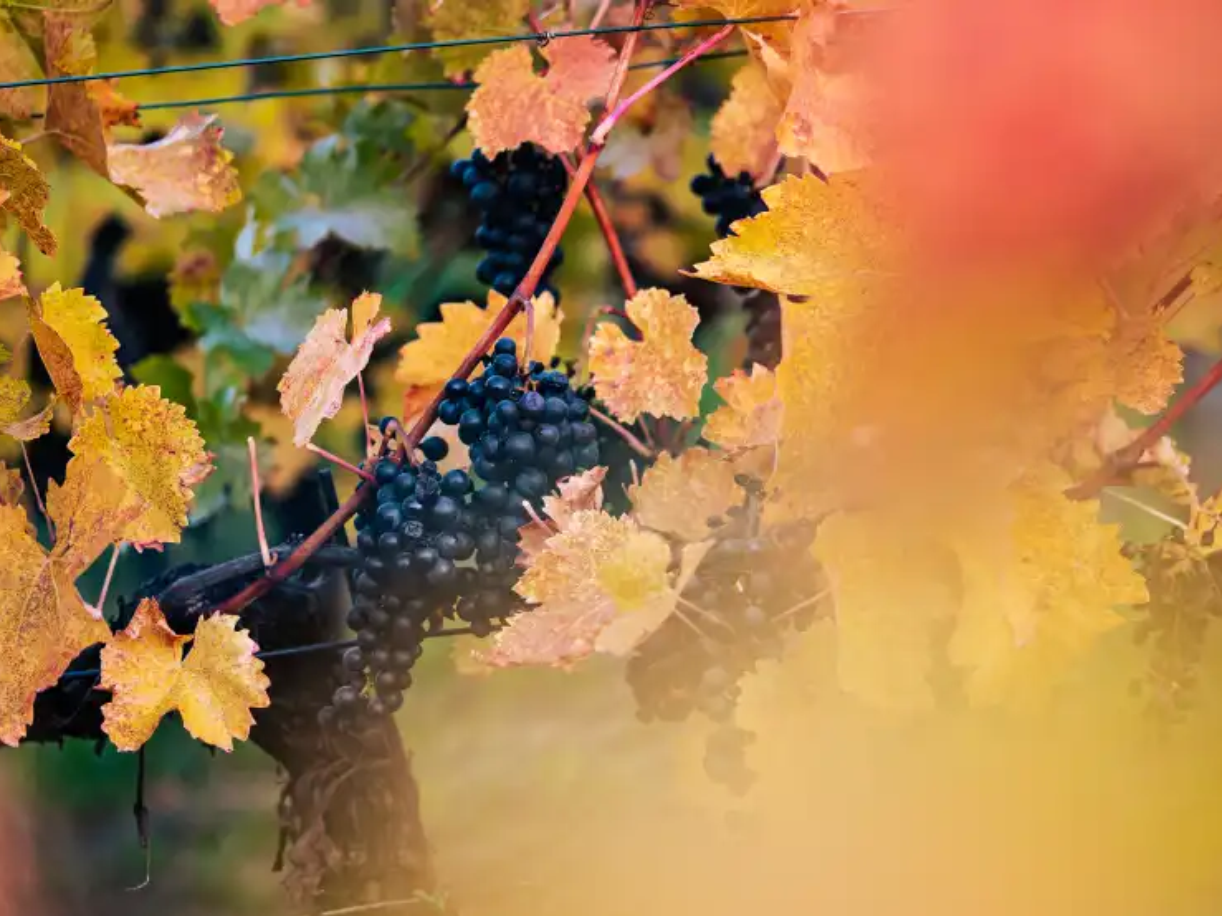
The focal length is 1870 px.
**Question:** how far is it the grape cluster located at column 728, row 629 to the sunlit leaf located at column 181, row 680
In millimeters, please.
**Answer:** 313

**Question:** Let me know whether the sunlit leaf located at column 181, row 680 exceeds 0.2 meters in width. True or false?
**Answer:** False

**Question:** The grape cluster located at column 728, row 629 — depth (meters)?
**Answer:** 1.07

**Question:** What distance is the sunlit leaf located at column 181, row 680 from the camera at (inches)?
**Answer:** 42

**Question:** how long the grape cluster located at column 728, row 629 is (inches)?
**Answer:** 6

